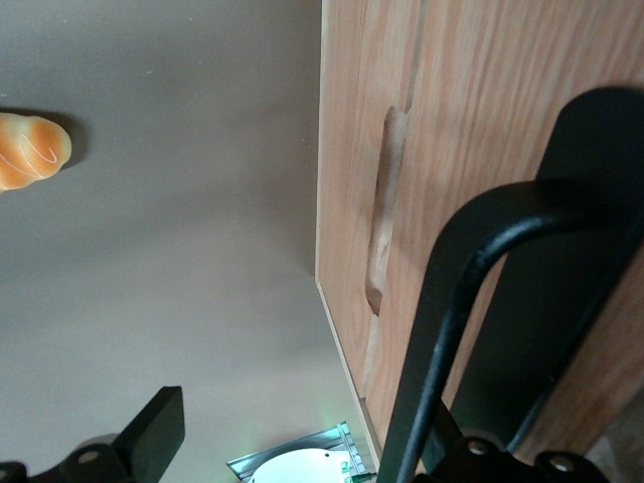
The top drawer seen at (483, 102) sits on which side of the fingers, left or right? Right
